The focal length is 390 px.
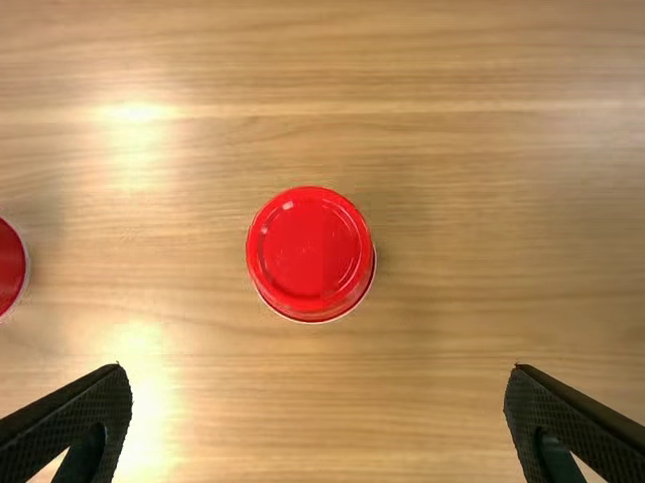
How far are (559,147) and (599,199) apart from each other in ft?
0.168

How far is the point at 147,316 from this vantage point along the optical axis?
0.302 m

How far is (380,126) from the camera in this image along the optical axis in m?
0.313

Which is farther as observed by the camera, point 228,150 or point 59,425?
point 228,150

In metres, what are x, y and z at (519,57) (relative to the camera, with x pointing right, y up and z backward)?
(0.166, 0.152, -0.317)

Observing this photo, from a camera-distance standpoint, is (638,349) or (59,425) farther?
(638,349)

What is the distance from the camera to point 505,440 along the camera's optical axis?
0.946 feet

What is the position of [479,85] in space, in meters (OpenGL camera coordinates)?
(0.132, 0.129, -0.315)

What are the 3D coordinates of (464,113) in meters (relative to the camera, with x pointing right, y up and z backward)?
(0.119, 0.105, -0.313)

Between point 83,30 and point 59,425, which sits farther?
point 83,30

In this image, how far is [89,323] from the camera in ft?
0.990

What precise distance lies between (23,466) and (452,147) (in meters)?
0.313

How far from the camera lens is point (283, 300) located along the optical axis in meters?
0.188

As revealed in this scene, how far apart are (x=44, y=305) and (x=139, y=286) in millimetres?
77

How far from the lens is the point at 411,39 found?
1.049 ft

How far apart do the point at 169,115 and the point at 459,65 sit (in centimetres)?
23.9

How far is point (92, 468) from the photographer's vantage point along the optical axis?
81 mm

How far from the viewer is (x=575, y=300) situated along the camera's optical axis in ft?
0.976

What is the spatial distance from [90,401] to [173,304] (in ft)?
0.760

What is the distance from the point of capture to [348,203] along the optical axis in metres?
0.194

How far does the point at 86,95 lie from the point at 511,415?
0.367 m
